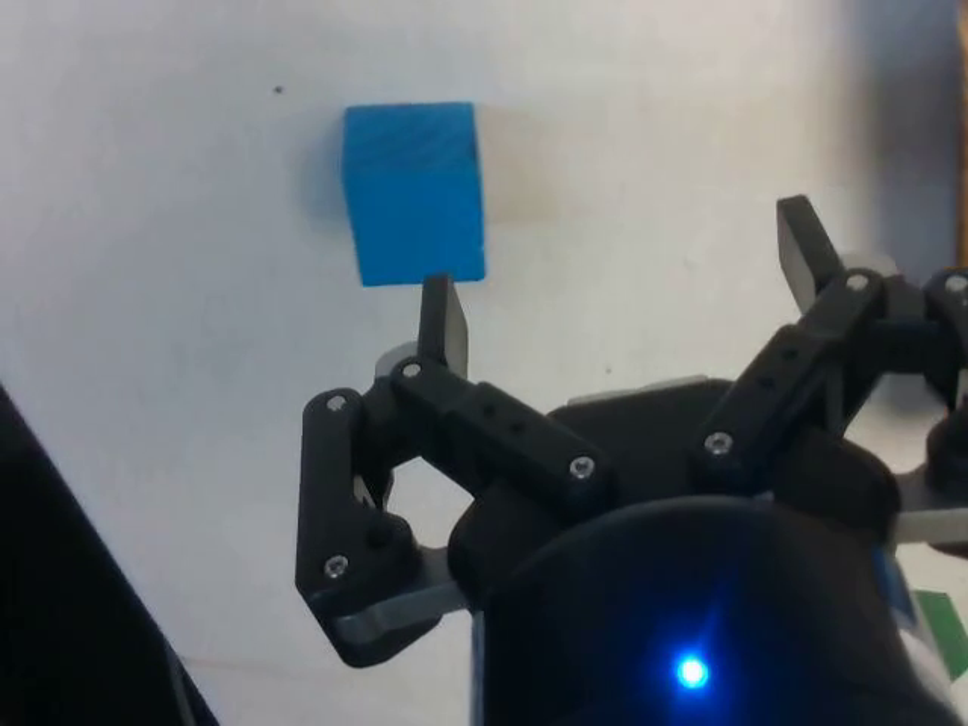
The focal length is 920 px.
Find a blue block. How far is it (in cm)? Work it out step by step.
Pixel: (412, 174)
Opposite edges: (408, 105), (417, 282)
Size in the image = sqrt((417 - 408)^2 + (282 - 105)^2) = 177 px
Actual size: about 6.7 cm
Depth = focal length * actual size / size in the image = 920 * 6.7 / 177 = 34.8 cm
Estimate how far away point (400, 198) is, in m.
0.33
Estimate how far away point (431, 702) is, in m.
0.68
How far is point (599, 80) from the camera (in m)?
0.35
